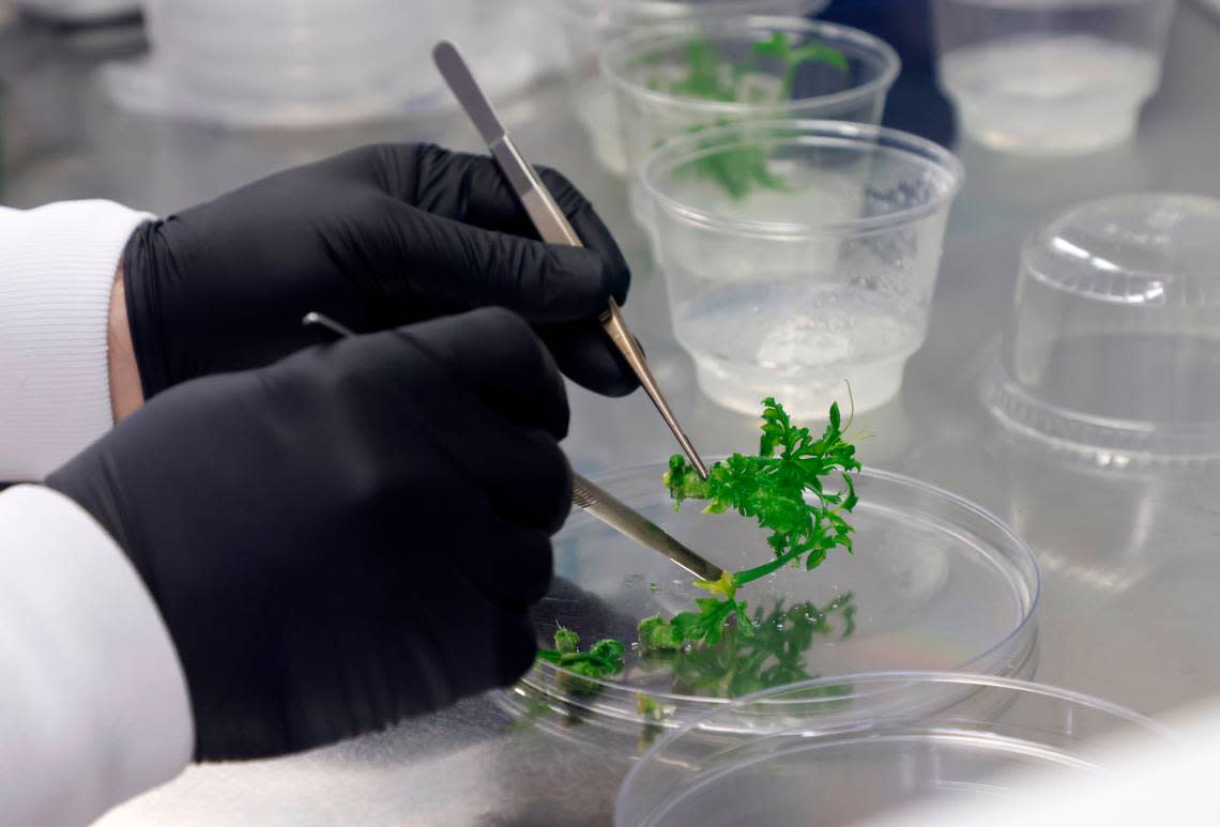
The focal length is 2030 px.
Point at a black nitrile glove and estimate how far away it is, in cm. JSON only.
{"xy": [345, 524], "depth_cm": 47.1}
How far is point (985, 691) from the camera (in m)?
0.493
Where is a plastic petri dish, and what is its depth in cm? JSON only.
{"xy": [798, 615], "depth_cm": 53.3}
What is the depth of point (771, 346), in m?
0.625
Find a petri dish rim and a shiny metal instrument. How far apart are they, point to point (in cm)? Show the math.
Petri dish rim: at (869, 472), depth ≈ 58.5 cm
Shiny metal instrument: at (549, 224), depth ≈ 57.7 cm
Gap in the image plane ≈ 11.6 cm
Depth gap = 58.5 − 57.7 = 0.8 cm
Total distance = √(gap in the image plane² + depth gap²) = √(11.6² + 0.8²) = 11.6 cm
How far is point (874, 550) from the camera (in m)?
0.565
